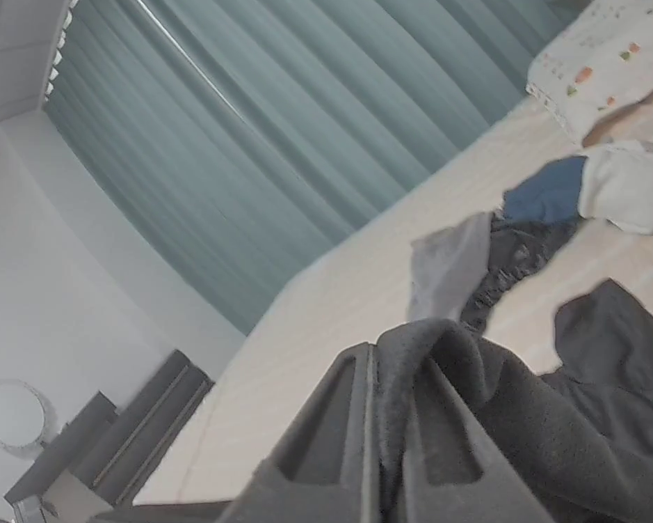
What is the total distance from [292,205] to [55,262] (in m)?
2.162

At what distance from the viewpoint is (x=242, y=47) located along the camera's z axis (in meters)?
1.677

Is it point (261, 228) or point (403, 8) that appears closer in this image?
point (403, 8)

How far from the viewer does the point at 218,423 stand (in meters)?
1.161

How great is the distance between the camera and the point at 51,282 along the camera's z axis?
2645 millimetres

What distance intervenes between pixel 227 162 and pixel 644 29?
7.065 feet

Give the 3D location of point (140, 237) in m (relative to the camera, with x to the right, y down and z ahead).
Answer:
(-1.592, -0.138, 2.968)

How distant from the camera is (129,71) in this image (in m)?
2.055

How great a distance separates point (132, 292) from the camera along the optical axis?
2.776 metres

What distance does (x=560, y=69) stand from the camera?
0.700 metres

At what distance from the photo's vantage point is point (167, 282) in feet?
9.805

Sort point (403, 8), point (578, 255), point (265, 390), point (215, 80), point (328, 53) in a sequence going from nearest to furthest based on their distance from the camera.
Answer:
point (578, 255) → point (265, 390) → point (403, 8) → point (328, 53) → point (215, 80)

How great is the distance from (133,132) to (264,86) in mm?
1215

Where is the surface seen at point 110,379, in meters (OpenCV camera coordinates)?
(-1.672, 0.989, 2.688)

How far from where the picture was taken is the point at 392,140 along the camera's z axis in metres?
1.704

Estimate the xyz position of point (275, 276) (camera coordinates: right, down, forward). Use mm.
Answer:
(-360, 113, 2620)

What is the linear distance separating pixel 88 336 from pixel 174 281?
83.4 cm

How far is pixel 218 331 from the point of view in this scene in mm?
3104

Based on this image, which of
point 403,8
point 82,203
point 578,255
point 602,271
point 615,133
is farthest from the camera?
point 82,203

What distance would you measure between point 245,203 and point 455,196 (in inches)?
62.72

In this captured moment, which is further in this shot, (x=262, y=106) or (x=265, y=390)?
(x=262, y=106)

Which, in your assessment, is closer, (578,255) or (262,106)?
(578,255)

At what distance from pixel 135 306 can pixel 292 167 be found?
1.753 metres
